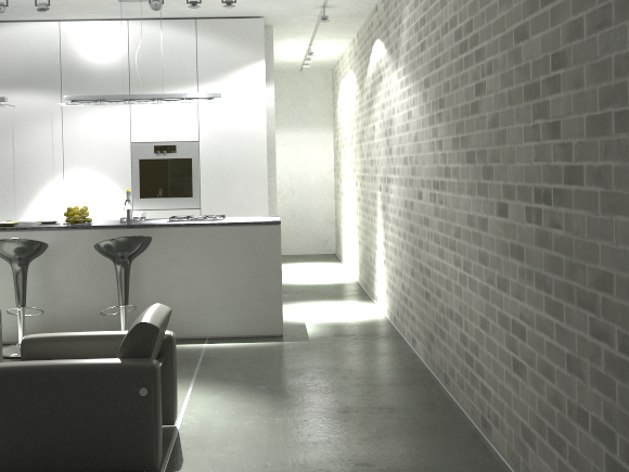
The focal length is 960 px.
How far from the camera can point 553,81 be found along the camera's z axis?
12.2ft

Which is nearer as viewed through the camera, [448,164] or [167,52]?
[448,164]

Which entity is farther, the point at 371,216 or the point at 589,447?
the point at 371,216

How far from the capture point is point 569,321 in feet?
11.9

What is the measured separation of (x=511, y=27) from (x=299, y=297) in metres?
6.56

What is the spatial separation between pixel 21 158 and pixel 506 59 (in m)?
6.67

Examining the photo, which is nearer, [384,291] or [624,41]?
[624,41]

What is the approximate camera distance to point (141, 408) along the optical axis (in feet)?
14.7

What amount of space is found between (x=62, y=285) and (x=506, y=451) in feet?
15.0

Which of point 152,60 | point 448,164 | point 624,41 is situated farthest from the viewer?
point 152,60

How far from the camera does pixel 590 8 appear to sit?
326 cm

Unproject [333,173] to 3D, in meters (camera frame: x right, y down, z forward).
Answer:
(0.31, -1.03, 15.69)

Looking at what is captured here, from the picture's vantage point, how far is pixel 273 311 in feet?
26.7

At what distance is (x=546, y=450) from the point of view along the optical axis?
400cm

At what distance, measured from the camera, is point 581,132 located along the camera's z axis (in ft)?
11.2

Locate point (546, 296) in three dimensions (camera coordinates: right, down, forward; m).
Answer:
(0.93, 0.24, 3.92)

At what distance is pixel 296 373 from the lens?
6721 mm

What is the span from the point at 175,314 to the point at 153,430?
3631 millimetres

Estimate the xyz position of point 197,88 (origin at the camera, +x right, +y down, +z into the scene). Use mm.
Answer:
(-1216, -1538, 9941)

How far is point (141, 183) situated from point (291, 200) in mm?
5968

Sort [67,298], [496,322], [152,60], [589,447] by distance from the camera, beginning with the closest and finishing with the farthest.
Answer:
[589,447] → [496,322] → [67,298] → [152,60]

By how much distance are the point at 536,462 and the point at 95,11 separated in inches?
267

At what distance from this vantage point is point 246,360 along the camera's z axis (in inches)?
283
